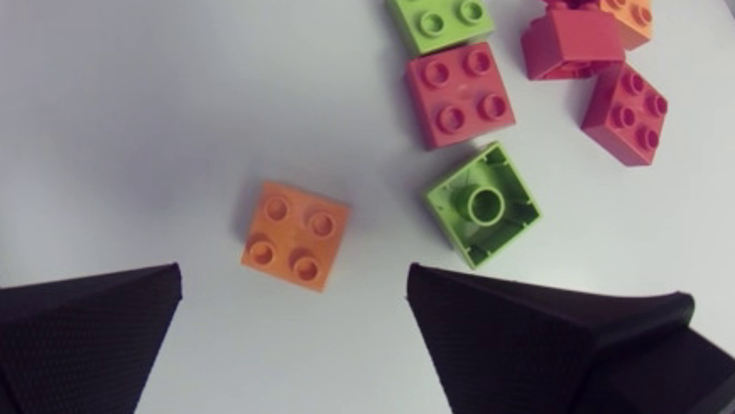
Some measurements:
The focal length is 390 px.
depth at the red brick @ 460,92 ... 12.6 centimetres
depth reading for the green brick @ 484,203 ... 13.1 centimetres
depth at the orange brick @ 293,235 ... 12.8 centimetres
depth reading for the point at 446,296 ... 8.9 centimetres
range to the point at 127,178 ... 14.7 centimetres
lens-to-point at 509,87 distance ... 14.4 centimetres
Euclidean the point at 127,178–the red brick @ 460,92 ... 14.3 centimetres
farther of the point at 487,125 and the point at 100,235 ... the point at 100,235
